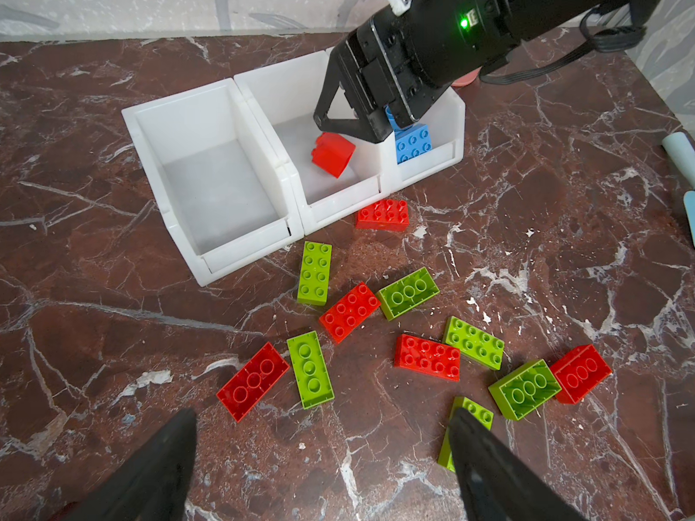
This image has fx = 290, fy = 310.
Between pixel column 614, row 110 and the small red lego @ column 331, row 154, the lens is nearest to the small red lego @ column 331, row 154.
